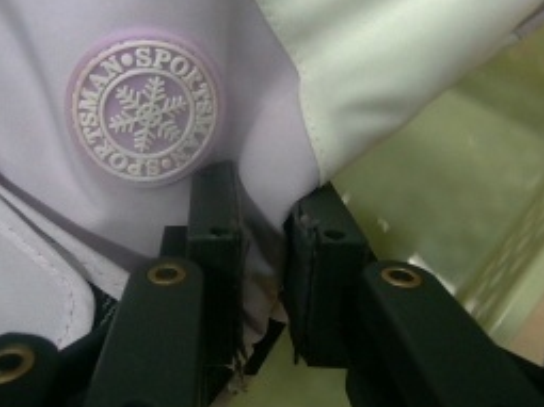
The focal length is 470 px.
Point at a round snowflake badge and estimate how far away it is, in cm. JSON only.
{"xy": [146, 109], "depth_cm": 8.4}
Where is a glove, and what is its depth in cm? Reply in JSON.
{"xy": [80, 13], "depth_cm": 8.1}
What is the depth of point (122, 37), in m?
0.081
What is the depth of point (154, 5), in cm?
8.0
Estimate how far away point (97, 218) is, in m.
0.090
